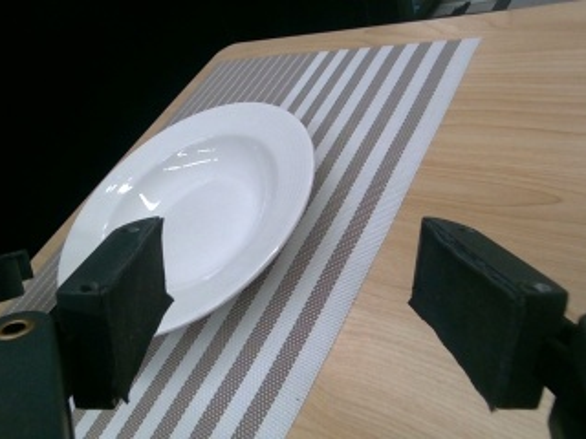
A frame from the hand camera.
the spot at pixel (101,222) depth value = 31.4 centimeters.
greater camera distance (the spot at pixel (473,310), the spot at pixel (352,244)) = The spot at pixel (352,244).
camera range to the spot at pixel (570,194) = 21.6 centimeters.
sensor-to-spot at pixel (348,172) distance = 28.5 centimeters.
